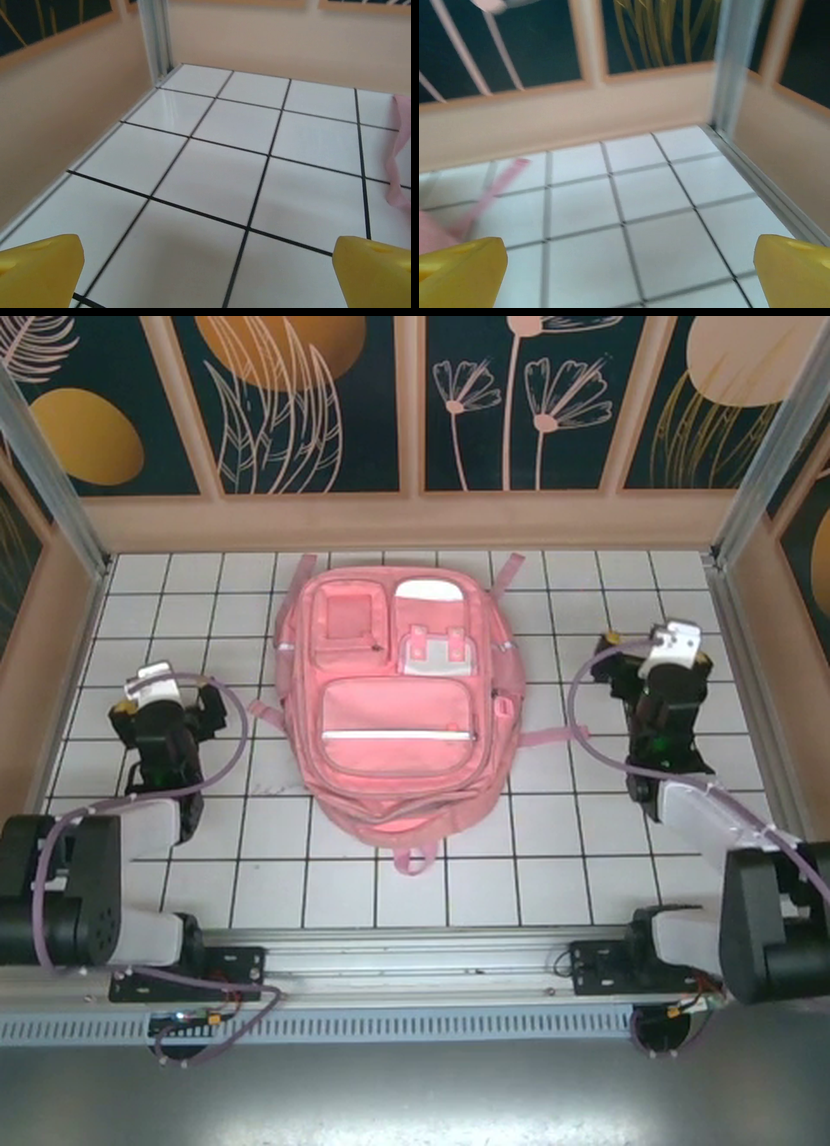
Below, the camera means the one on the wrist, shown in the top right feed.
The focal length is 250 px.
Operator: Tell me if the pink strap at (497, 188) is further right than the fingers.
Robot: No.
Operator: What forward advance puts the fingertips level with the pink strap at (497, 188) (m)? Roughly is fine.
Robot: 0.27 m.
